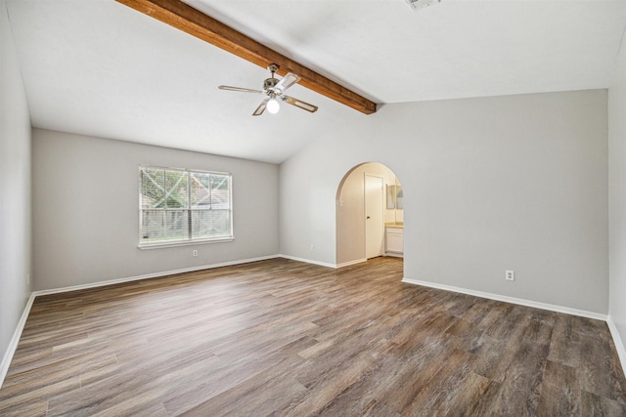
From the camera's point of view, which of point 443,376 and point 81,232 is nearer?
point 443,376

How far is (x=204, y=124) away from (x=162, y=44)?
179 cm

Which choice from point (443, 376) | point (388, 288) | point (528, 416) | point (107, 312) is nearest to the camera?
point (528, 416)

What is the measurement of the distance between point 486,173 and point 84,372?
4.82 m

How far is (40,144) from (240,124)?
9.43 feet

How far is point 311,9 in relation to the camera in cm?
239

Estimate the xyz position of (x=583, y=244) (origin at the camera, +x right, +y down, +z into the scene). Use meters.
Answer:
(3.11, 0.42, 3.24)

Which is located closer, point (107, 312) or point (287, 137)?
point (107, 312)

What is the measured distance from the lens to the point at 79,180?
173 inches

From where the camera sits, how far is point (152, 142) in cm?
501

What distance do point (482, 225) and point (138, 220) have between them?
5522 mm

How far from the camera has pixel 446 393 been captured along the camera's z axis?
1899 millimetres

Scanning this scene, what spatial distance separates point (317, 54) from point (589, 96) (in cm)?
314

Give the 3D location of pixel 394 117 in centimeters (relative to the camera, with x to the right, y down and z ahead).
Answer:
(138, -154, 477)

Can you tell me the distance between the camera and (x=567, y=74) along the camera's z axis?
2975 mm

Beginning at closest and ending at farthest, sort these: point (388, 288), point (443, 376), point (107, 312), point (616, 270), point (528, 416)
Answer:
point (528, 416) < point (443, 376) < point (616, 270) < point (107, 312) < point (388, 288)

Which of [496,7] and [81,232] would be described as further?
[81,232]

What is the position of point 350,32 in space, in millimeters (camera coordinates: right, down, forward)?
(355, -1661, 2658)

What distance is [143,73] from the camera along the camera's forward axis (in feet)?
10.8

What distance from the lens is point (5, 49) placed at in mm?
2178

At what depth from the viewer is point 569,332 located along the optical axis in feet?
9.21

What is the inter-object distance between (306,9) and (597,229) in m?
3.86

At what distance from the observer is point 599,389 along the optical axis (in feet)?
6.37
